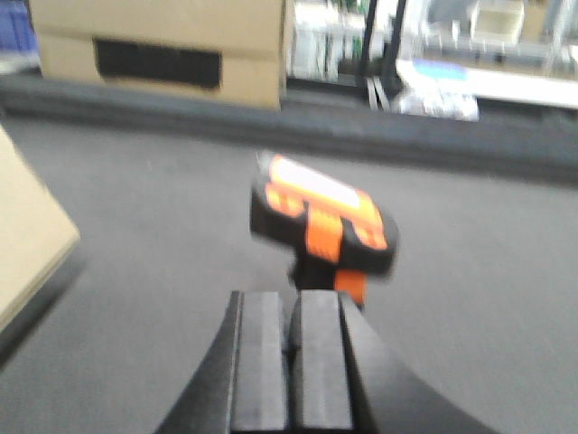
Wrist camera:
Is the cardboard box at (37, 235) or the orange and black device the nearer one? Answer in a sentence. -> The orange and black device is the nearer one.
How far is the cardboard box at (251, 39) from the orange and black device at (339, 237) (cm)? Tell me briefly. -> About 65.3 centimeters, straight-line.
